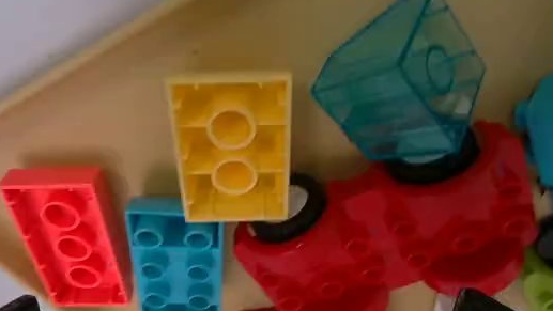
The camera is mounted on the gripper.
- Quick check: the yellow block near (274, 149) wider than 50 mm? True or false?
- False
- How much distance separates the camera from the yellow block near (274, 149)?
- Roughly 124 mm
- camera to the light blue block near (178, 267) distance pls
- Roughly 151 mm
